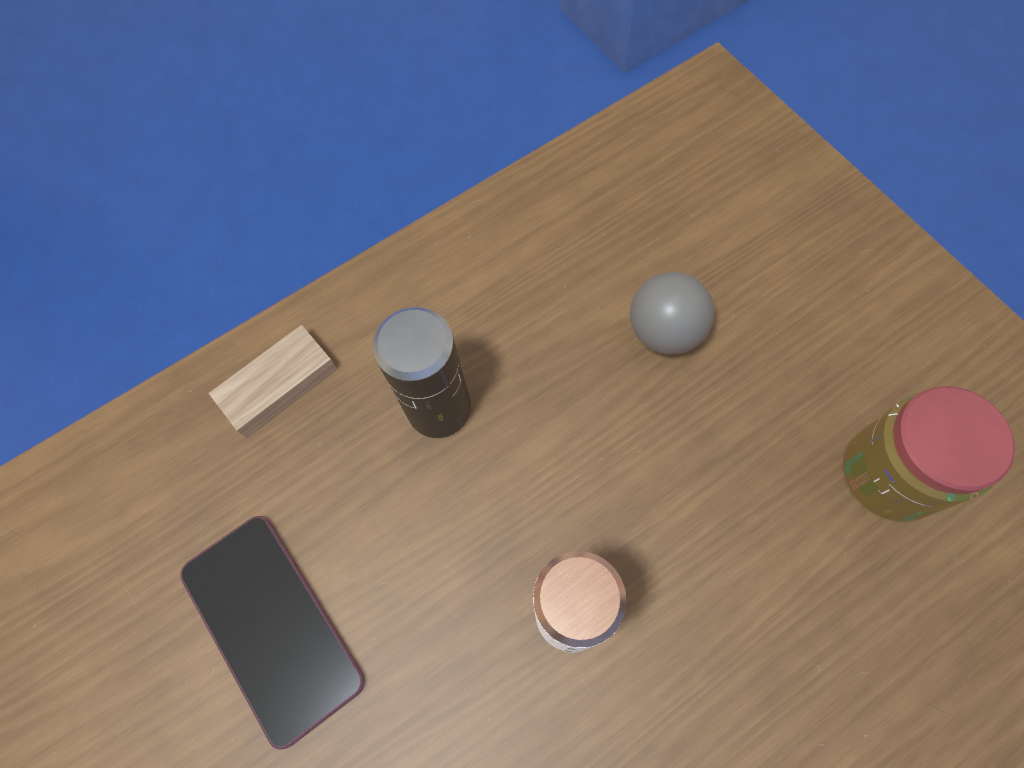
* **the point at column 818, row 67 observed depth:** 1.475 m
* **measured depth of the block at pixel column 273, row 382:** 0.584 m
* **farthest of the point at column 856, row 5 and the jar at pixel column 929, row 454:** The point at column 856, row 5
